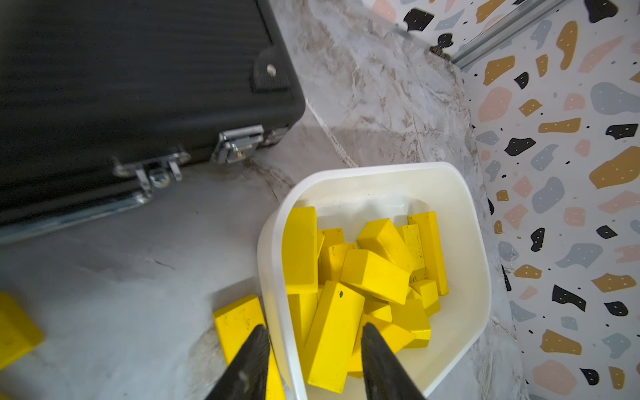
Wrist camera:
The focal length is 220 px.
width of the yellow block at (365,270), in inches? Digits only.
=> 1.1
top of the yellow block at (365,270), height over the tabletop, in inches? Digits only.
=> 2.3
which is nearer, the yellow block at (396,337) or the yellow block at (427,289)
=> yellow block at (396,337)
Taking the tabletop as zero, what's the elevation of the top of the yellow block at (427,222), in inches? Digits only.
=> 1.3
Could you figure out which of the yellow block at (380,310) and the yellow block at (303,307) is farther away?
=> yellow block at (380,310)
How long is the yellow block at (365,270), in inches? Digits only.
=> 2.2
